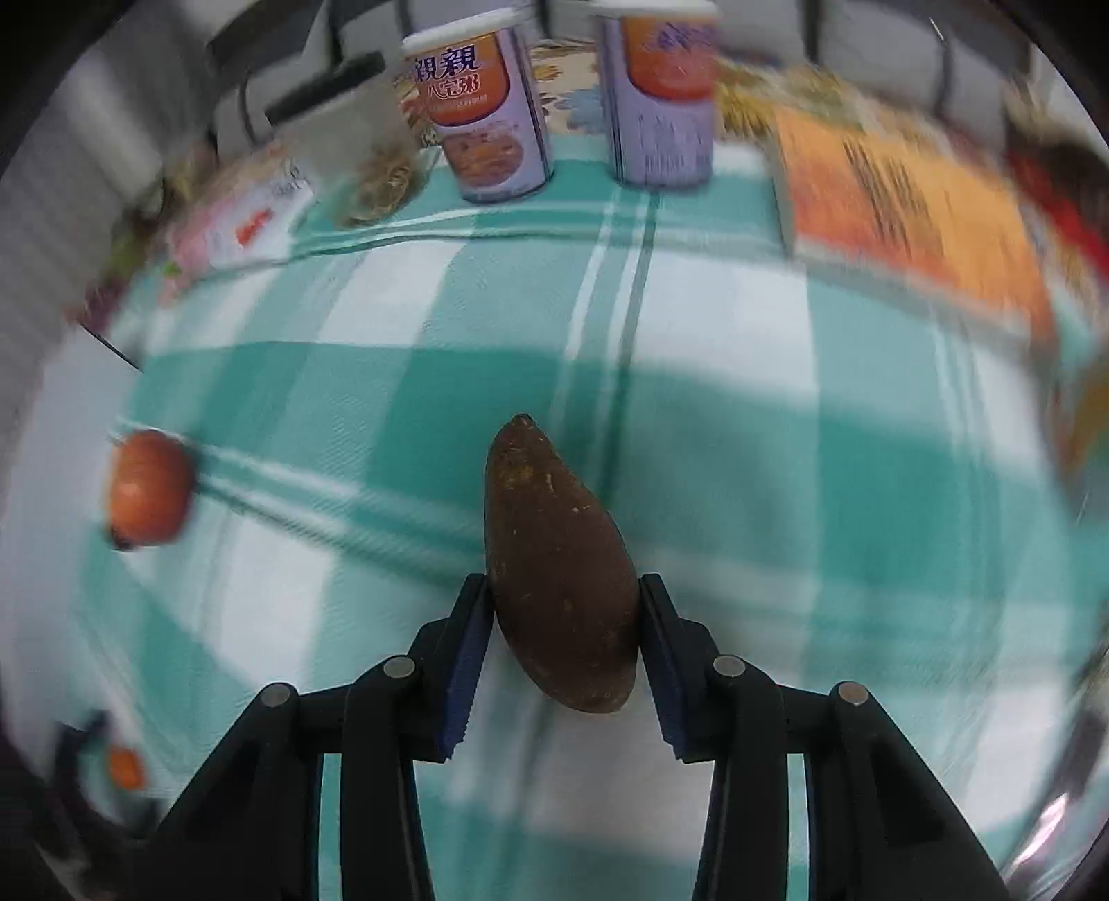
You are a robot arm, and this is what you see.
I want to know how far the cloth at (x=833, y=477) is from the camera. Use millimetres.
It's roughly 132mm from the lens.
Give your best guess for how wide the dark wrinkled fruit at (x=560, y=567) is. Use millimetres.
37mm
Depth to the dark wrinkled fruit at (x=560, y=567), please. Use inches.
About 4.1in.
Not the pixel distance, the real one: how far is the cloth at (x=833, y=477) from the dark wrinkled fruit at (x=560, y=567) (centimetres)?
Just about 10.4cm.
